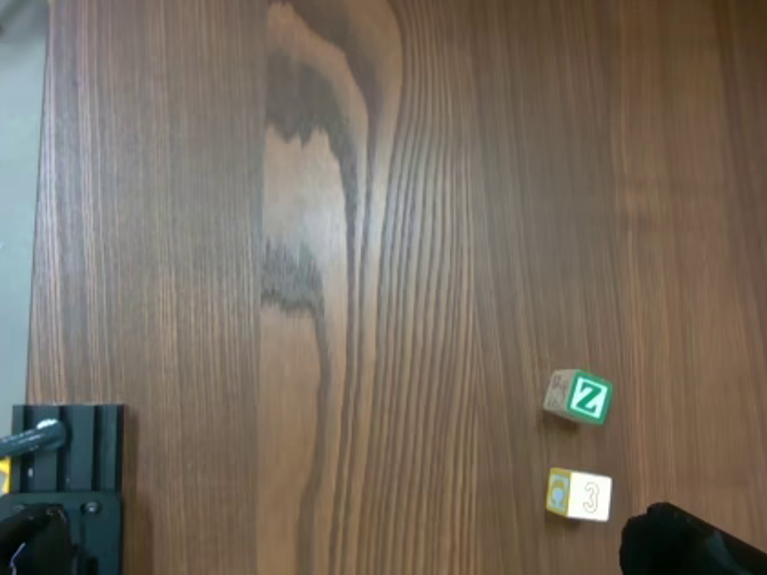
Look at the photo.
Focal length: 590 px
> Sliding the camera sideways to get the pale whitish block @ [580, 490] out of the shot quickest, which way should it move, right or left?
left
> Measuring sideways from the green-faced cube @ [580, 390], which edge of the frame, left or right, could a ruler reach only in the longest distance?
left
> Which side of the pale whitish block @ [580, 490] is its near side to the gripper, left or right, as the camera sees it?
left
